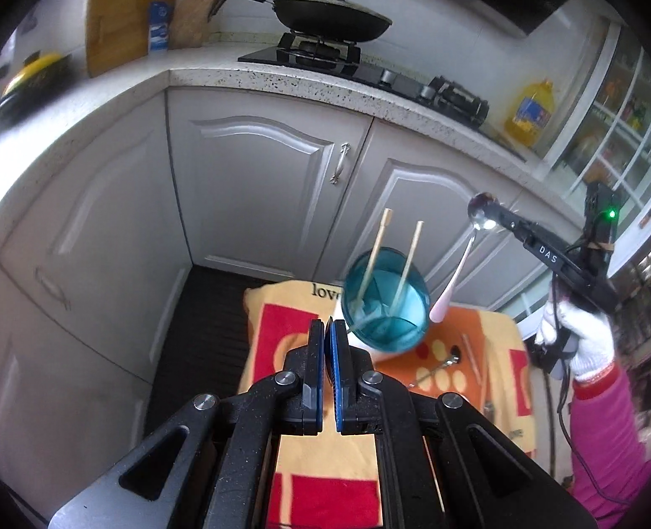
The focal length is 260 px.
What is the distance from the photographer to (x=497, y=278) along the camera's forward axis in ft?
2.766

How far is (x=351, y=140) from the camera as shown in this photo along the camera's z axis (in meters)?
0.491

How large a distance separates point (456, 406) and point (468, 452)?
0.72 inches

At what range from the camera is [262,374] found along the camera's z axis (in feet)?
1.071

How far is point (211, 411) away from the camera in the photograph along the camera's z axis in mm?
60

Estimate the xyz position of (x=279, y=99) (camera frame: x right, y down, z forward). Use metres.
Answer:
(-0.089, -0.319, 0.423)

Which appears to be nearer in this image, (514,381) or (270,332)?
(270,332)

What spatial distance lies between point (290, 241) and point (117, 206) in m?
0.490

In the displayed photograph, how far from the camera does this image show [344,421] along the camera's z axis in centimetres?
6.6

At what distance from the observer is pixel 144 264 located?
1.737ft

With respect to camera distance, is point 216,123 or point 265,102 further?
point 216,123

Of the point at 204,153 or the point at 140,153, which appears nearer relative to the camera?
the point at 140,153

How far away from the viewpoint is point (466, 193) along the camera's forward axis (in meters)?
0.564

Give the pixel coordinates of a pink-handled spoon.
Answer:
(455, 278)

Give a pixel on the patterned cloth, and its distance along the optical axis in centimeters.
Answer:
(325,466), 26.6 centimeters

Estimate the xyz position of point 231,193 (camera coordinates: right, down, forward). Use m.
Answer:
(-0.243, -0.183, 0.622)

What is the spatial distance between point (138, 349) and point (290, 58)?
2.692ft

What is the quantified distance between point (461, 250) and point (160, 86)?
897mm

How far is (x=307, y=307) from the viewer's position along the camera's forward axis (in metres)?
0.407
